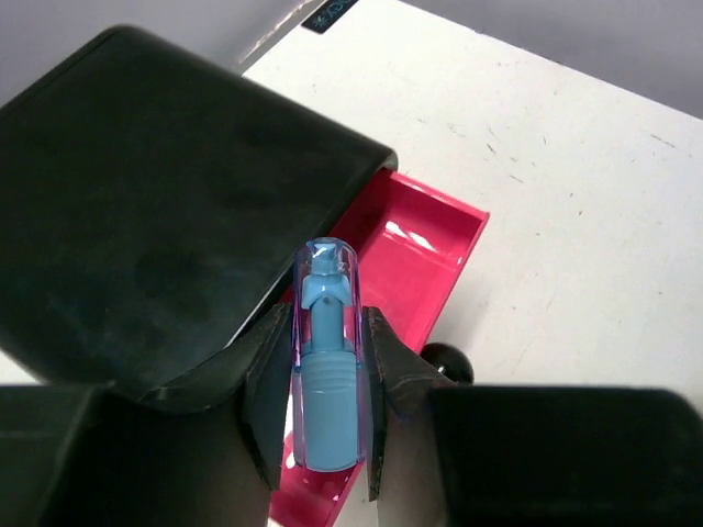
- Not the pixel distance, the real one: how far is the blue capsule-like tube at 327,384 from the black box at 144,210? A rough figure will do. Don't use digits.
- One hundred thirty millimetres
- From the camera, how far is the spot at 690,296? A rough figure will do. Don't use digits.
- Three hundred seventy-eight millimetres
- Say the depth of the black box at 144,210. A rough figure will do. Don't use digits.
- Two hundred two millimetres
- From the spot at 690,296, how far is the spot at 82,340? A rough figure will do. Don't use digits.
- Four hundred sixty-one millimetres
- how far away is the blue capsule-like tube at 327,384 from the camera in this shot
A rough figure will do. Don't use digits.
- One hundred thirty-one millimetres
- What is the direct line distance between the spot at 628,195 and the spot at 25,80? A rough figure will do. Don't use digits.
- Five hundred forty-two millimetres
- Out of the spot at 25,80 and the spot at 628,195, which is closer in?
- The spot at 25,80
